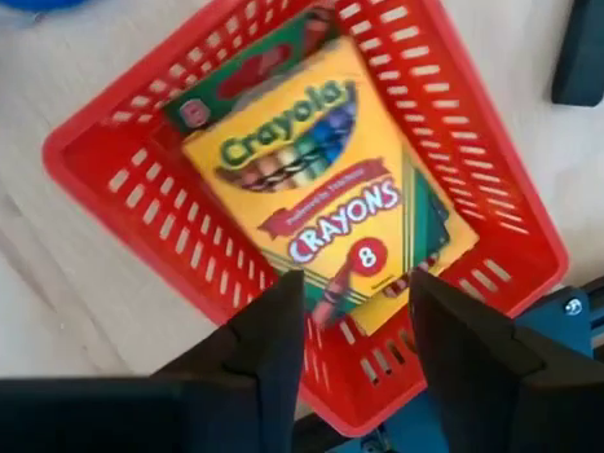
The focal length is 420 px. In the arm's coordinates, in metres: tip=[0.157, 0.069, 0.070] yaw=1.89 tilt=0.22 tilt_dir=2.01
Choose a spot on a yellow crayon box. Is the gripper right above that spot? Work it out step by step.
Yellow crayon box: at (323, 181)
Going straight down, the gripper lands at: (314, 212)
Offset right in the image ≈ 0.004 m
Offset up in the image ≈ 0.012 m
Image right, in the arm's axes = (cos(yaw), sin(yaw)) = (cos(1.89), sin(1.89)) = (-0.314, 0.949)
Image up, in the arm's axes = (-sin(yaw), cos(yaw)) = (-0.949, -0.314)
Move = offset right × image right + offset up × image up = 0.004 × (-0.314, 0.949) + 0.012 × (-0.949, -0.314) = (-0.013, 0.000) m
Target = tip + move = (0.157, 0.069) + (-0.013, 0.000) = (0.144, 0.069) m
Length of the move = √((-0.013)² + 0.000²) = 0.013 m
Lined up (within 0.02 m)? 0.013 < 0.02, so yes
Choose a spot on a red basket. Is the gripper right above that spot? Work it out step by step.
Red basket: at (185, 245)
Going straight down, the gripper lands at: (314, 212)
Offset right in the image ≈ -0.047 m
Offset up in the image ≈ -0.001 m
Image right, in the arm's axes = (cos(yaw), sin(yaw)) = (cos(1.89), sin(1.89)) = (-0.314, 0.949)
Image up, in the arm's axes = (-sin(yaw), cos(yaw)) = (-0.949, -0.314)
Move = offset right × image right + offset up × image up = -0.047 × (-0.314, 0.949) + (-0.001) × (-0.949, -0.314) = (0.016, -0.044) m
Target = tip + move = (0.157, 0.069) + (0.016, -0.044) = (0.173, 0.025) m
Length of the move = √(0.016² + (-0.044)²) = 0.047 m
Lined up (within 0.02 m)? 0.047 ≥ 0.02, so no
